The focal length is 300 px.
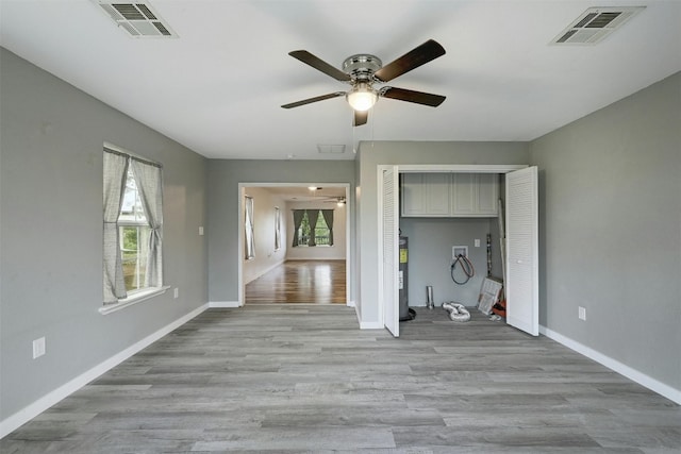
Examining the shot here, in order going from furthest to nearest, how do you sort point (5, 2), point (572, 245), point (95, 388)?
point (572, 245) → point (95, 388) → point (5, 2)

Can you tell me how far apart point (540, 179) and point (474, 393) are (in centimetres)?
280

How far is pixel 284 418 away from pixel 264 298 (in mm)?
3793

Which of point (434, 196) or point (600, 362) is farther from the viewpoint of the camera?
point (434, 196)

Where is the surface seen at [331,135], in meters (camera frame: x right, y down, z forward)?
(-0.11, -1.14, 3.80)

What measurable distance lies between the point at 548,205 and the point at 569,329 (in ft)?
4.64

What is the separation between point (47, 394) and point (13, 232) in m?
1.22

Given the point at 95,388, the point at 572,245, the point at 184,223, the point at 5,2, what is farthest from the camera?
the point at 184,223

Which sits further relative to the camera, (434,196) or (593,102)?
(434,196)

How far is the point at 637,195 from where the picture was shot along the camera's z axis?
260cm

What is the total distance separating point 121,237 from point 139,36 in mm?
2156

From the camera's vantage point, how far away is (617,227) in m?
2.79

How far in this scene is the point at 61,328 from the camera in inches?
92.4

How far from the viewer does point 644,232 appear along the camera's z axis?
2.55 m

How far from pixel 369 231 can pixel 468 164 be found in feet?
5.24

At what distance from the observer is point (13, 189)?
6.57 ft

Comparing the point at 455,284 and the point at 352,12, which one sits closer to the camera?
the point at 352,12

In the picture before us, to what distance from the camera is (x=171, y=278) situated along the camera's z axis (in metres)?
3.97

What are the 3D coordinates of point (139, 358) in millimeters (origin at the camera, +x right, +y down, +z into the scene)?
(-2017, 1327, 3066)

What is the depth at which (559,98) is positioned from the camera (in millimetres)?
2729

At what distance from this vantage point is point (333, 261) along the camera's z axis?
1220cm

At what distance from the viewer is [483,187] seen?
4574 mm

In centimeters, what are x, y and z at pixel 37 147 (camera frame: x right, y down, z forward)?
(-215, -57, 216)
